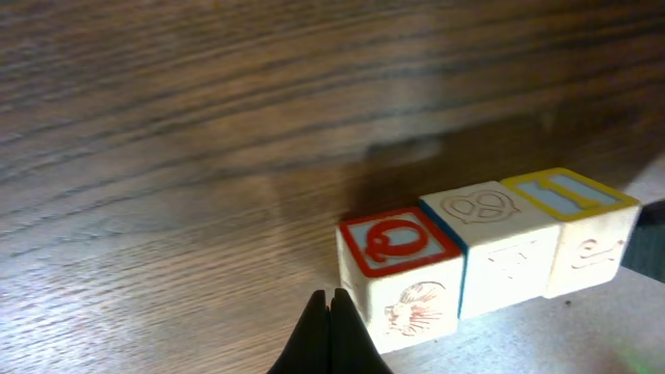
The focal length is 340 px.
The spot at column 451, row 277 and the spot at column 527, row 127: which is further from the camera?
spot at column 527, row 127
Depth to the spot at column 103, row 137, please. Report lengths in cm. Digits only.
8.6
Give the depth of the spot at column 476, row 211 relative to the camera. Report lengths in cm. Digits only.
10.7
